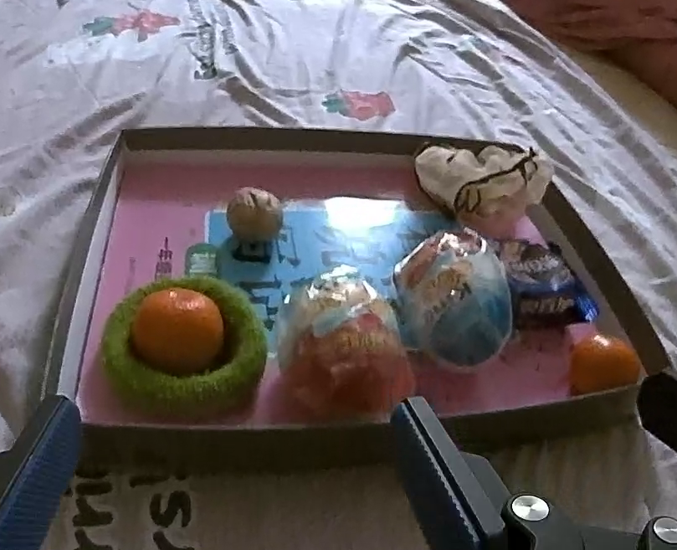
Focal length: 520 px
### Find the distance between point (x=105, y=316) and the camera.
Options: 50.3 cm | 107.2 cm | 23.6 cm
23.6 cm

### Distance between point (x=133, y=91) and point (x=105, y=316) please
Options: 25.3 cm | 11.3 cm | 37.9 cm | 16.9 cm
25.3 cm

### What's the camera's distance to point (x=97, y=336)?
Options: 5.6 cm | 22.5 cm | 2.8 cm | 11.3 cm
22.5 cm

### Is point (x=449, y=280) further back in the scene than point (x=633, y=331)?
Options: No | Yes
No

### If I'm looking through this camera, how far away is point (x=133, y=91)?
Options: 20.4 cm | 157.0 cm | 40.3 cm | 79.5 cm
40.3 cm

### Q: distance between point (x=97, y=336) and point (x=633, y=331)?
Options: 17.3 cm | 29.0 cm
29.0 cm

### At what distance from the camera does point (x=61, y=374) appear?
Options: 11.6 cm | 18.8 cm
18.8 cm

### Checking: how far is point (x=536, y=37) from my camera right now?
Options: 64.6 cm | 33.5 cm | 124.8 cm | 17.3 cm
64.6 cm

